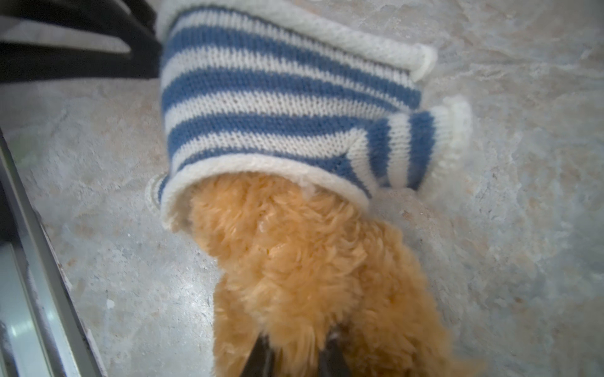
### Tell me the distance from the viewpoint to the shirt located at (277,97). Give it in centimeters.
Approx. 7.7 centimeters

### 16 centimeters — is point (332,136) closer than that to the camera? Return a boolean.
True

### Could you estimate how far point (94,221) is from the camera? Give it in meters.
Approx. 0.207 meters

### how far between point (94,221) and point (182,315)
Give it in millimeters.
Approx. 129 millimeters

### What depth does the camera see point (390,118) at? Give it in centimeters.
Approx. 7.8 centimeters

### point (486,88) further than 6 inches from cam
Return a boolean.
True

